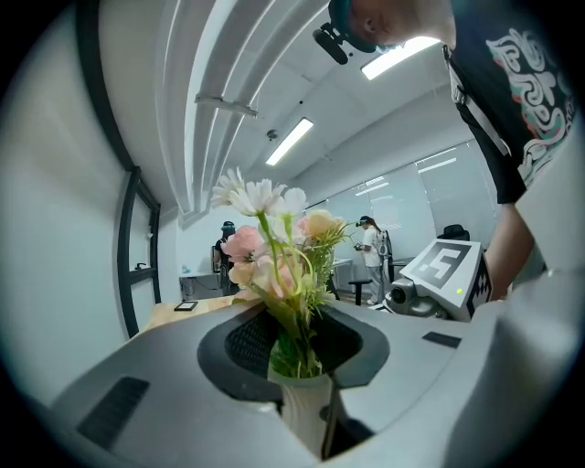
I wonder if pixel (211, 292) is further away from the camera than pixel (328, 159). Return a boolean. False
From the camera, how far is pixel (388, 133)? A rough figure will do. Roughly 7 feet
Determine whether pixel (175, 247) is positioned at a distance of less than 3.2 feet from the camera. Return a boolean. False
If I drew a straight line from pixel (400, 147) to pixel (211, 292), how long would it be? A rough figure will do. Roughly 15 feet
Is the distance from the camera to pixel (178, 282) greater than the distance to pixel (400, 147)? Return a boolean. False
